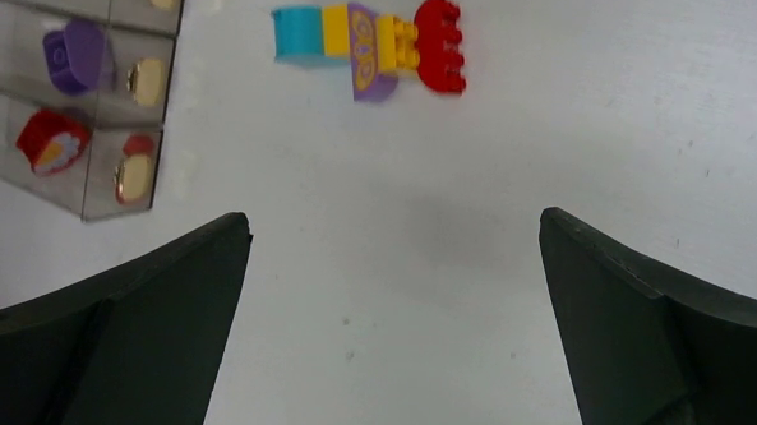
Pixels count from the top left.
Of the two objects the purple lego at pixel (78, 52) and the cyan-teal lego at pixel (299, 24), the closer one to the fingertips is the cyan-teal lego.
In this photo, the way the cyan-teal lego at pixel (299, 24) must go, left or right, to reach the red lego at pixel (435, 18) is right.
